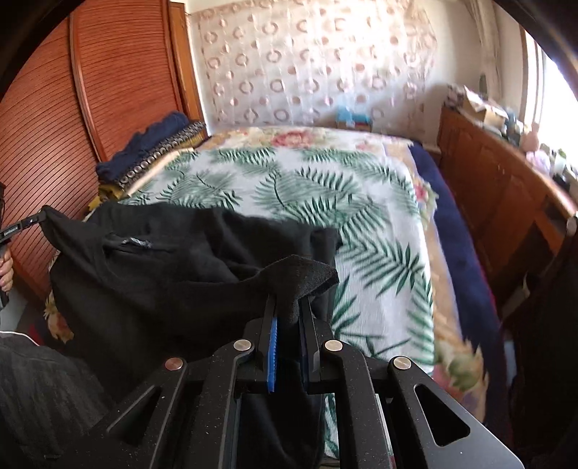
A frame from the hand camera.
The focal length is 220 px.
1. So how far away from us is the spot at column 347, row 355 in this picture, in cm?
7.0
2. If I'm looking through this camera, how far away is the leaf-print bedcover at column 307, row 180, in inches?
12.4
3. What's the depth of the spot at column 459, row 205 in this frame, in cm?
124.7
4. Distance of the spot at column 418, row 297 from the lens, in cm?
16.6
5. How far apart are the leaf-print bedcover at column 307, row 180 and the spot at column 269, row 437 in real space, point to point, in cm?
30.4
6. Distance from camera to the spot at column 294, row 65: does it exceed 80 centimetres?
Yes.
